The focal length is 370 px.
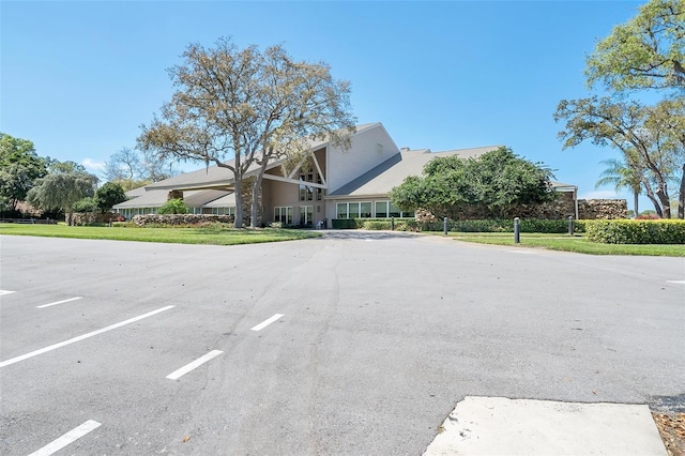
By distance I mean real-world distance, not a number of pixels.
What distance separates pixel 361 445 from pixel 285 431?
49cm

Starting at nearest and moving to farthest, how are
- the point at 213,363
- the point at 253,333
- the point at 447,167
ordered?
1. the point at 213,363
2. the point at 253,333
3. the point at 447,167

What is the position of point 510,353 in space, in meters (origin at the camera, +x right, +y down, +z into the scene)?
(1.60, 1.20, 3.52)

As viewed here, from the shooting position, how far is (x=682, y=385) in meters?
2.89

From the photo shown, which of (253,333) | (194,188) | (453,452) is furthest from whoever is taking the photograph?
(194,188)

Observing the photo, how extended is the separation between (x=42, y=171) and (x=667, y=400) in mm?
70062

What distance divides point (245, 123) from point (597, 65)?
20876 mm

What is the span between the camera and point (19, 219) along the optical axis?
4753 centimetres

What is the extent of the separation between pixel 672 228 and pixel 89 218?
43.4 m

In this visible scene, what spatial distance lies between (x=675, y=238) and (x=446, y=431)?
17.5 meters

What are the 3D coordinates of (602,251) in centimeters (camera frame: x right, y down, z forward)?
(822, 73, 1167)

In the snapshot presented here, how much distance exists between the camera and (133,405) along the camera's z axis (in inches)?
103

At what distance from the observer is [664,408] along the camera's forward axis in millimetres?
2545

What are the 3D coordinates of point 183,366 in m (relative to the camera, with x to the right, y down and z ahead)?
(-1.41, 1.23, 3.26)

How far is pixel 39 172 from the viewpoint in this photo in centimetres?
5297

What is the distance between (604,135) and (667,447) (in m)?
27.9

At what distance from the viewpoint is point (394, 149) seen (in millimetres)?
38812

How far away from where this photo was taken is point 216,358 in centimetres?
344

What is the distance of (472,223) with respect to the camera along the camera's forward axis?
23328mm

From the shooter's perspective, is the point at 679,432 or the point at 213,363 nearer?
the point at 679,432

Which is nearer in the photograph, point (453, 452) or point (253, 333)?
point (453, 452)

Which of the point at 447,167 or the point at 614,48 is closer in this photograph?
the point at 614,48

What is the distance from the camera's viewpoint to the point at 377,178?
106 ft
